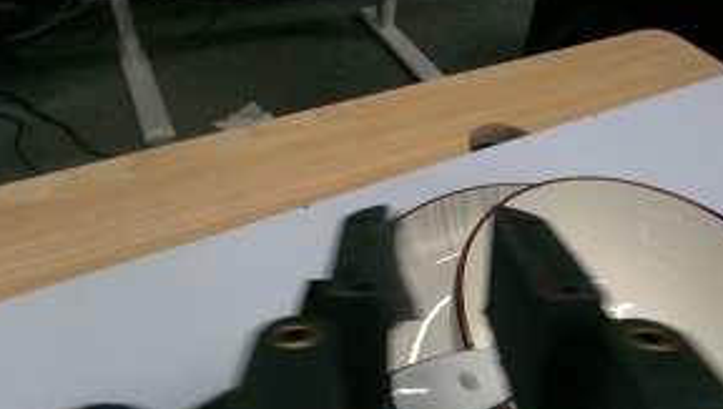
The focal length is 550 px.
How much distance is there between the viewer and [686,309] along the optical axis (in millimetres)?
185

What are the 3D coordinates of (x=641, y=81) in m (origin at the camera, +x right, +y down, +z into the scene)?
(0.219, -0.096, 0.418)

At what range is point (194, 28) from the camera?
5.526 ft

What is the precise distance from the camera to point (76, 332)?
0.222m

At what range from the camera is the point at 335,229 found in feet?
0.879

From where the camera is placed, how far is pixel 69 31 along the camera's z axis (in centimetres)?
164.1

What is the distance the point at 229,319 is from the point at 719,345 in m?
0.183

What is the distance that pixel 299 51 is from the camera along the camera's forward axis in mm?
1639

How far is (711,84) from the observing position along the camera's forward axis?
1.261ft

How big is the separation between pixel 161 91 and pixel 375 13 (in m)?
0.719

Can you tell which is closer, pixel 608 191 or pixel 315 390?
pixel 315 390

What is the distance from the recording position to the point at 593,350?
72 millimetres

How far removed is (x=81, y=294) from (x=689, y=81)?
0.445 m

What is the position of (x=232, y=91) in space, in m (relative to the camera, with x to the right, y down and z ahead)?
(-0.341, -0.298, 1.475)

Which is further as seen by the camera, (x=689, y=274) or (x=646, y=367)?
(x=689, y=274)

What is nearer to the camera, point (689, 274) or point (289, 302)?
point (689, 274)

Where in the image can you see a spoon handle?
(445, 397)

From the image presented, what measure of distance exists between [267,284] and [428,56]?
5.005 ft
